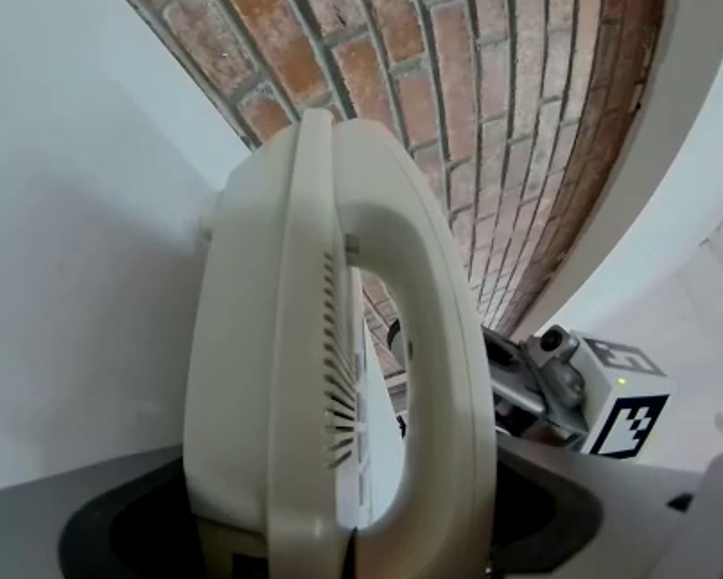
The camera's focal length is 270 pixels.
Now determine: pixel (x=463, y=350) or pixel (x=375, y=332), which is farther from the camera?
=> pixel (x=375, y=332)
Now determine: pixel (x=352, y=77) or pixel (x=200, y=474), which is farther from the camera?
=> pixel (x=352, y=77)
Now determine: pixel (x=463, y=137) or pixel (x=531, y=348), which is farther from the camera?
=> pixel (x=463, y=137)
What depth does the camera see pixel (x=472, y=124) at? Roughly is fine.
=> ~0.36 m
